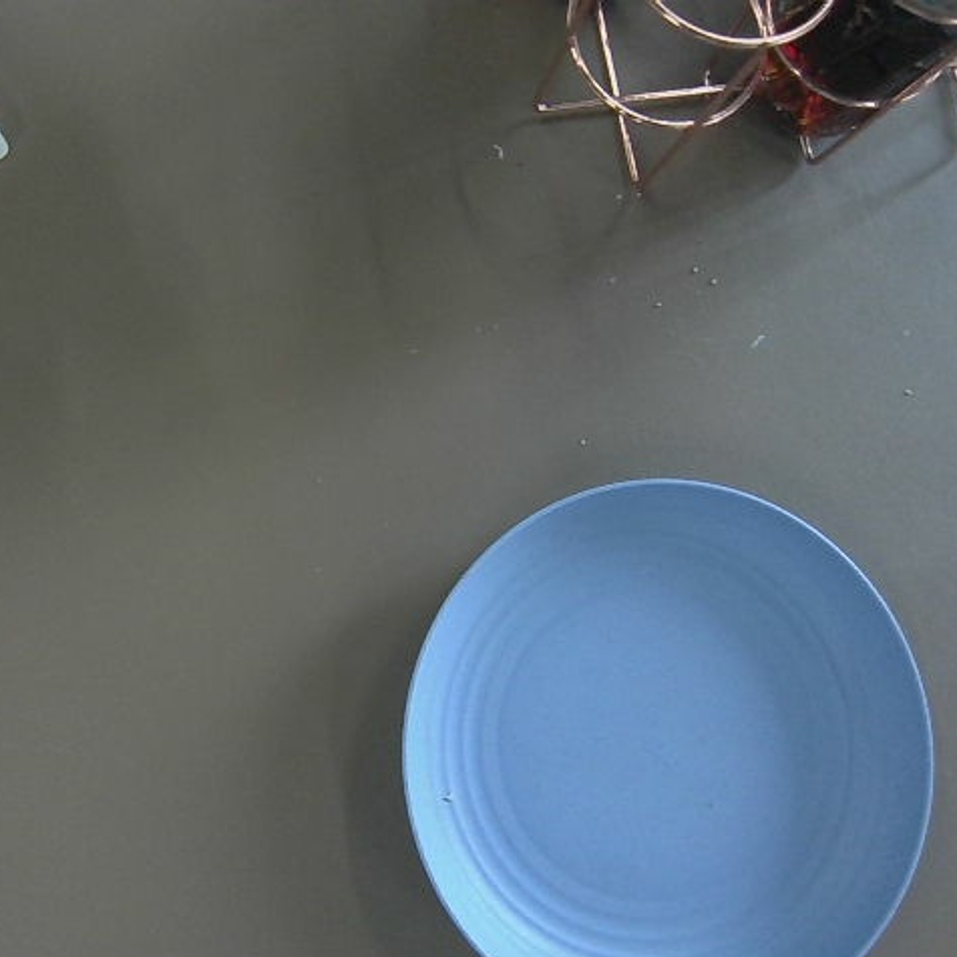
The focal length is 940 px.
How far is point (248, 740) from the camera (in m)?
0.397
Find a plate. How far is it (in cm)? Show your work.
Pixel: (668, 752)
Endpoints: (407, 722), (929, 722)
Size in pixels = 929 − 407 = 522 px
Physical size ≈ 22.4 cm
Depth = focal length × physical size / size in pixels = 940 × 22.4 / 522 = 40.3 cm
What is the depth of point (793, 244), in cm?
44.6
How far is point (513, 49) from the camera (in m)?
0.447
